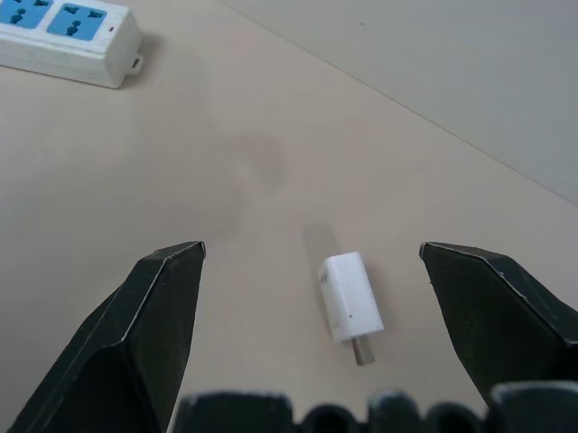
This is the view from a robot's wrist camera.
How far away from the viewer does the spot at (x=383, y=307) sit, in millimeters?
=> 237 millimeters.
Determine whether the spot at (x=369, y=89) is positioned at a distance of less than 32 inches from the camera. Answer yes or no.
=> Yes.
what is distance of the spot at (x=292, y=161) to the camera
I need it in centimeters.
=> 28.3 centimeters.
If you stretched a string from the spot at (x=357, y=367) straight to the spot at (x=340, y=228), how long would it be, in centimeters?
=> 9.5 centimeters.
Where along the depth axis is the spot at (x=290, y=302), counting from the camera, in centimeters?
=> 23.3 centimeters.
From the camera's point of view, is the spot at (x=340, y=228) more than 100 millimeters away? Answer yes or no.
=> Yes.
